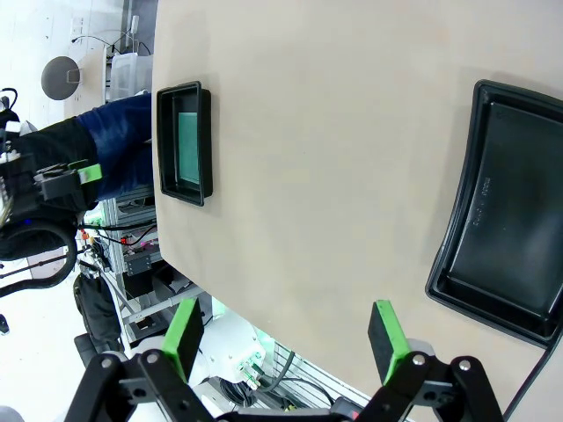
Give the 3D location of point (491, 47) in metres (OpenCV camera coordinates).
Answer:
(0.175, -0.144, 0.192)

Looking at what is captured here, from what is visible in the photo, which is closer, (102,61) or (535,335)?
(535,335)

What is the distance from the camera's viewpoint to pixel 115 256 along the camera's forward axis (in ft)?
5.070

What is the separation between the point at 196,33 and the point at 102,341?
1.787m

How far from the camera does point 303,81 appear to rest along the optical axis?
1.089 feet

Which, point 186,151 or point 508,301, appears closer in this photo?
point 508,301

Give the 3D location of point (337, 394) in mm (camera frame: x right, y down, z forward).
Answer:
(123, 380, 606)

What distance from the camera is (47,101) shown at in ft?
7.005

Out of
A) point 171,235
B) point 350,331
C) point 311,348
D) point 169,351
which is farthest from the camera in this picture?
point 171,235

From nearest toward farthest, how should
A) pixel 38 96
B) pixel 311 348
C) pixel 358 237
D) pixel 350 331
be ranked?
pixel 358 237, pixel 350 331, pixel 311 348, pixel 38 96

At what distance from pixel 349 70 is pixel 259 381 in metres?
0.733

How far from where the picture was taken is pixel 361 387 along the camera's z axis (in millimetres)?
375

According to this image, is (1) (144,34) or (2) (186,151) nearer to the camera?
(2) (186,151)

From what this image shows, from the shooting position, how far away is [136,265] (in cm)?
161.9

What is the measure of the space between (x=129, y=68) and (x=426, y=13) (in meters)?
1.730

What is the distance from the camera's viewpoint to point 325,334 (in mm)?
399

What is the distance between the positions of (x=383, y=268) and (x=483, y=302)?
0.114 meters

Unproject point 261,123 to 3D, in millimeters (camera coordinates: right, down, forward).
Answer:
(-24, -123, 389)

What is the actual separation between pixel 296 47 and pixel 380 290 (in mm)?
291

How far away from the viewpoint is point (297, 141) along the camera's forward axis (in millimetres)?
358

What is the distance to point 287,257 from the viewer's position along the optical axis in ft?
1.357

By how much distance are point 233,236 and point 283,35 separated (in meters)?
0.299

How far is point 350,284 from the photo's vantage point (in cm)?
35.3
